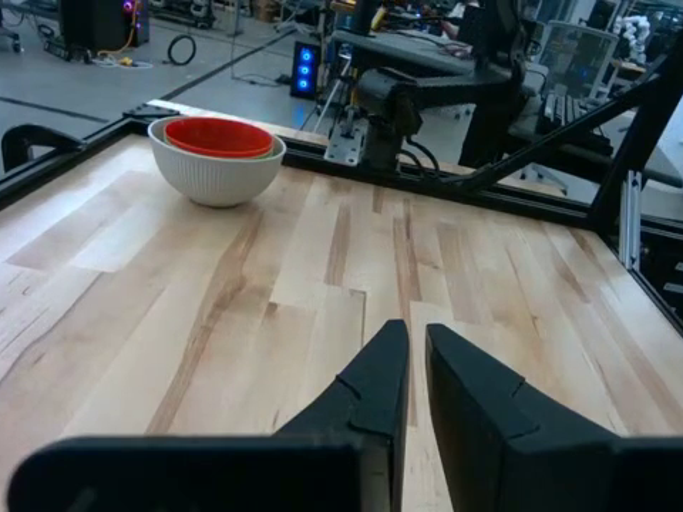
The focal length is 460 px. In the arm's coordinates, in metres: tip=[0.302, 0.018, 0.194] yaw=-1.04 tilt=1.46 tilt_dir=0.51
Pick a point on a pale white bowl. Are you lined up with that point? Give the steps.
Pale white bowl: pixel (221, 182)
Going straight down, the gripper lands: below the picture
Error right in the picture ≈ -0.156 m
Error up in the picture ≈ 0.380 m
Picture right, in the arm's axes = (cos(yaw), sin(yaw)) = (cos(-1.04), sin(-1.04)) = (0.506, -0.862)
Picture up, in the arm's axes = (-sin(yaw), cos(yaw)) = (0.862, 0.506)
Move = error right × picture right + error up × picture up = -0.156 × (0.506, -0.862) + 0.380 × (0.862, 0.506) = (0.249, 0.327) m
Goal = tip + move = (0.302, 0.018) + (0.249, 0.327) = (0.551, 0.345) m
Distance to move = √(0.249² + 0.327²) = 0.411 m
Lined up (within 0.02 m)? 0.411 ≥ 0.02, so no
